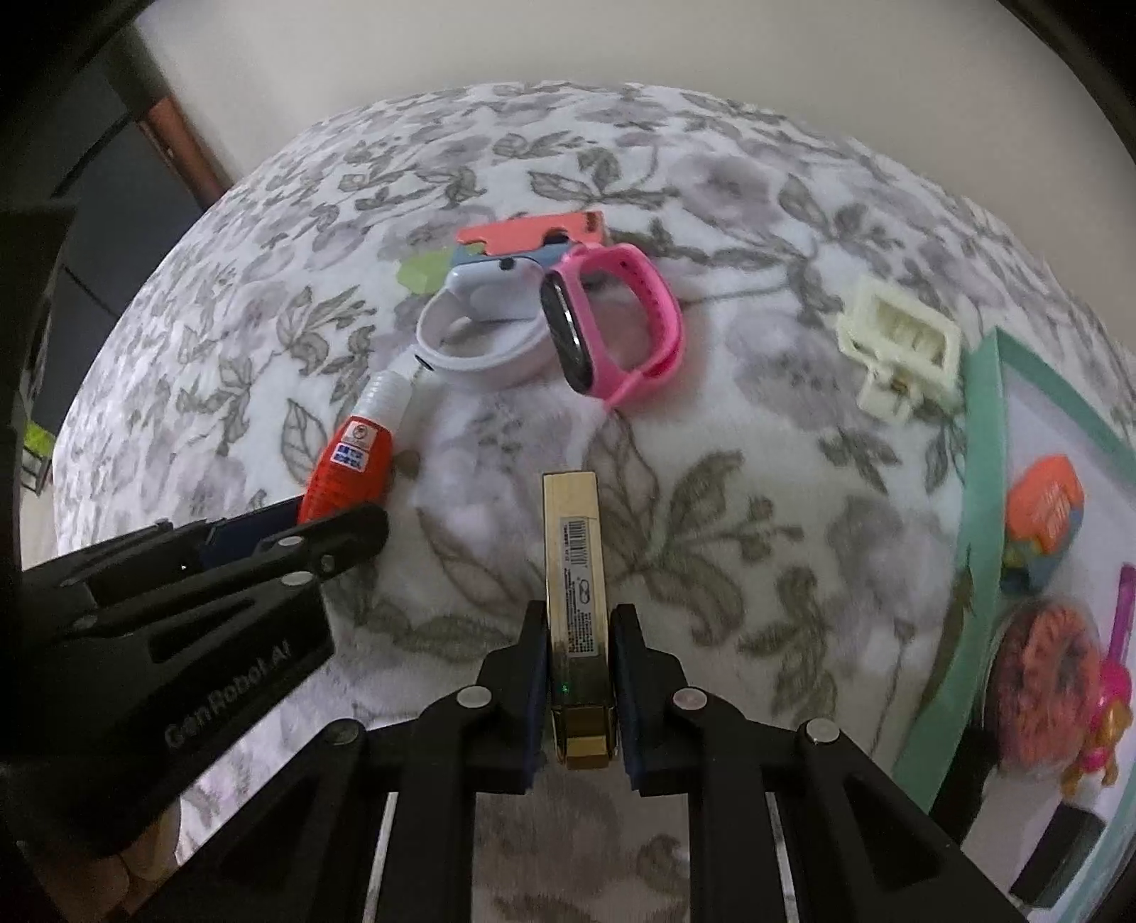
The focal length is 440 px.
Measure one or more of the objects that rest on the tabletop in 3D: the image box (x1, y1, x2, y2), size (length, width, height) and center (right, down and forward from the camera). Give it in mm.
- pink smartwatch: [540, 244, 684, 408], [66, 48, 37], [18, -50, 150] mm

